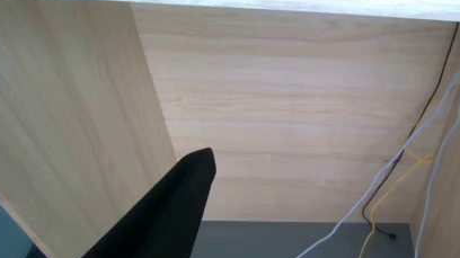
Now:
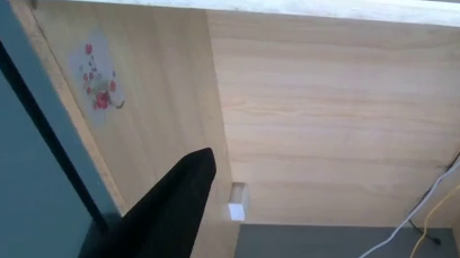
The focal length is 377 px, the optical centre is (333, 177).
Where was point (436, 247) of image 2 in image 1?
[392, 242]
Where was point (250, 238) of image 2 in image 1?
[204, 233]
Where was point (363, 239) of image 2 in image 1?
[312, 234]
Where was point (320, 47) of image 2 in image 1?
[248, 41]
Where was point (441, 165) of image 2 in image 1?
[388, 159]
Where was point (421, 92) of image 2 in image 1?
[357, 86]
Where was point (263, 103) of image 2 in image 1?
[199, 97]
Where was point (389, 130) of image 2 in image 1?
[330, 124]
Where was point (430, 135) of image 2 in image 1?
[372, 129]
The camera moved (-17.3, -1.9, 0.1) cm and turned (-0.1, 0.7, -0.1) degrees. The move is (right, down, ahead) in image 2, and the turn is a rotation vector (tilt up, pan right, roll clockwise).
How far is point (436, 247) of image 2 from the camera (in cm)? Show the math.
In image 1: (392, 242)
Lens distortion: small
Corrected for the turn = (392, 242) rotated by (0.1, -0.7, 0.1) degrees = (387, 241)
Disparity in x = 387 − 436 = -49 px
Pixels from centre = 387 − 333 = 54 px
Depth = (focal length × move right − pixels from centre × move ahead) / disparity = (377 × (-17.3) − 54 × 0.1) / (-49) = (-6522.1 − 5.4) / (-49) = -6527.5 / (-49) = 133.2 cm
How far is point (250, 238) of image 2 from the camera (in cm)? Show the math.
In image 1: (204, 233)
Lens distortion: small
Corrected for the turn = (204, 233) rotated by (0.1, -0.7, 0.1) degrees = (199, 232)
Disparity in x = 199 − 250 = -51 px
Pixels from centre = 199 − 333 = -134 px
Depth = (focal length × move right − pixels from centre × move ahead) / disparity = (377 × (-17.3) − (-134) × 0.1) / (-51) = (-6522.1 − (-13.4)) / (-51) = -6508.7 / (-51) = 127.6 cm
